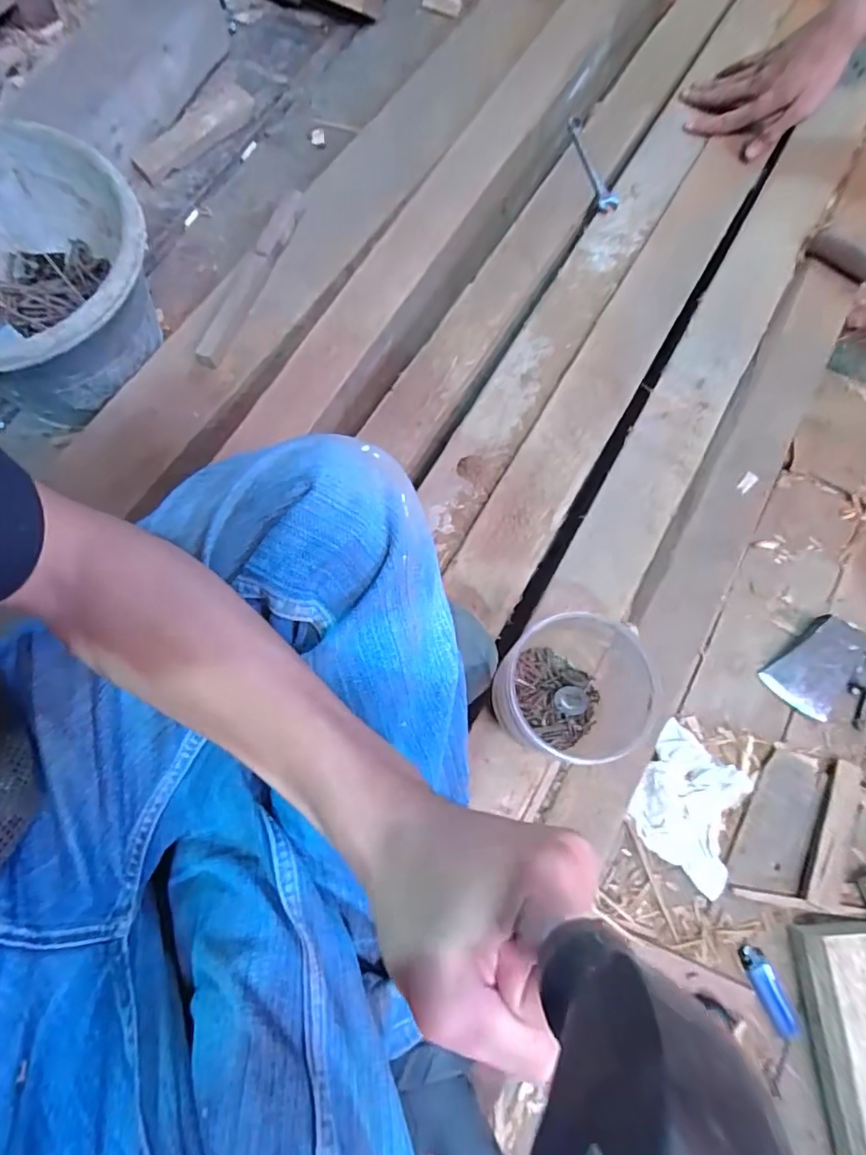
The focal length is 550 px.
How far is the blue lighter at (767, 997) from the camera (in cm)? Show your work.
Edge pixels: (746, 943), (793, 1039)
Actual span parallel to the image plane ≈ 10.3 cm
Span in pixels = √((793 − 746)² + (1039 − 943)²) = 107 px
Depth = focal length × actual span / span in pixels = 550 × 10.3 / 107 = 52.9 cm
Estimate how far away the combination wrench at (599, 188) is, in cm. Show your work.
Edge pixels: (575, 118), (609, 212)
Actual span parallel to the image plane ≈ 11.9 cm
Span in pixels = √((609 − 575)² + (212 − 118)²) = 100 px
Depth = focal length × actual span / span in pixels = 550 × 11.9 / 100 = 65.5 cm
